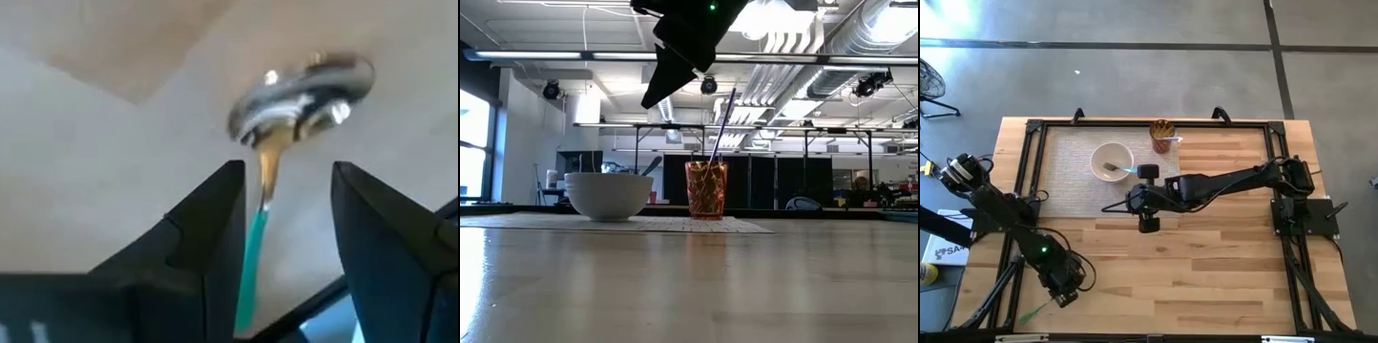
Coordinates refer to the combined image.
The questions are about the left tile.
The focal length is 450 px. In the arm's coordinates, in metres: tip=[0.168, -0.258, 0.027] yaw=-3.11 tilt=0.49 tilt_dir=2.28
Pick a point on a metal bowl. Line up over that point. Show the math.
Metal bowl: at (304, 102)
Going straight down, the gripper lands at: (242, 77)
Gap right in the picture ≈ 0.022 m
Gap up in the picture ≈ -0.015 m
Picture right, in the arm's axes = (cos(yaw), sin(yaw)) = (cos(-3.11), sin(-3.11)) = (-1.000, -0.032)
Picture up, in the arm's axes = (-sin(yaw), cos(yaw)) = (0.032, -1.000)
Move = gap right × picture right + gap up × picture up = 0.022 × (-1.000, -0.032) + (-0.015) × (0.032, -1.000) = (-0.022, 0.014) m
Goal = tip + move = (0.168, -0.258) + (-0.022, 0.014) = (0.146, -0.244) m
Length of the move = √((-0.022)² + 0.014²) = 0.026 m
Lined up before moving (within 0.02 m)? 0.026 ≥ 0.02, so no
